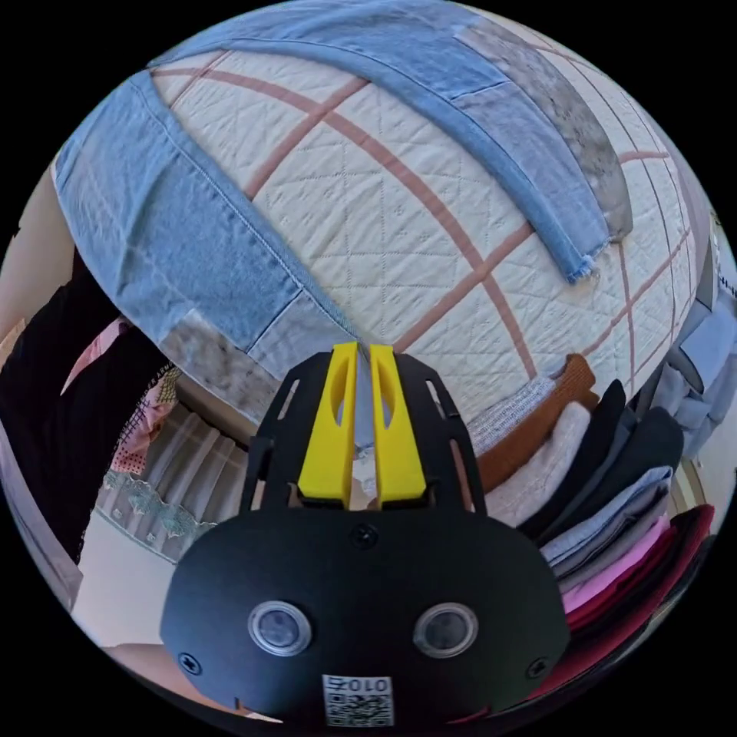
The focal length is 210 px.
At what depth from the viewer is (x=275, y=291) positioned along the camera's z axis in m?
0.167

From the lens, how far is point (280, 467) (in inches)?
2.54

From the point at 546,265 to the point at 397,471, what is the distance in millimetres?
240

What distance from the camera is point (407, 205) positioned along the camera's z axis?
0.134 metres

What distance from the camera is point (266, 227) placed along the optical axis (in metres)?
0.136

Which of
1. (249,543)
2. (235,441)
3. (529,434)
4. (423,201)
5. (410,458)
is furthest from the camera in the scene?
(235,441)

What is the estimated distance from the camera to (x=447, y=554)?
0.132ft

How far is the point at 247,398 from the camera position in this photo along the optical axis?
0.801ft

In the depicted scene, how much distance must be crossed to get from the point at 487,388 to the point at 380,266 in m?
0.193

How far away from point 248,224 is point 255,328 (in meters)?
0.096

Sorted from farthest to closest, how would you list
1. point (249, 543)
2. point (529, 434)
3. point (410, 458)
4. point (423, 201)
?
point (529, 434)
point (423, 201)
point (410, 458)
point (249, 543)

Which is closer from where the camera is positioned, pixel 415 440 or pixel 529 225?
pixel 415 440

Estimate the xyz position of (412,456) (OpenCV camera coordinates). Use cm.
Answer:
(1.4, 2.7, 6.9)

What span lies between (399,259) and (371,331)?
7.0 cm

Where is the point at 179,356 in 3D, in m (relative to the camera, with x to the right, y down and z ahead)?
(-0.241, -0.025, 0.205)

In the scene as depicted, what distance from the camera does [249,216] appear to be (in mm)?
129

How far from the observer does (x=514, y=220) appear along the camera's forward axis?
0.134 m

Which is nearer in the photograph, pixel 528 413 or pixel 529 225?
pixel 529 225

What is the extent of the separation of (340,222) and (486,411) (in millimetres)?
281

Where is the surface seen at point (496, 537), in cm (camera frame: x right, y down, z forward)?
(3.4, 4.3, 4.2)

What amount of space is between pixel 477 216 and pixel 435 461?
18.9 centimetres

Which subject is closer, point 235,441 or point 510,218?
point 510,218

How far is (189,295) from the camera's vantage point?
0.162 metres
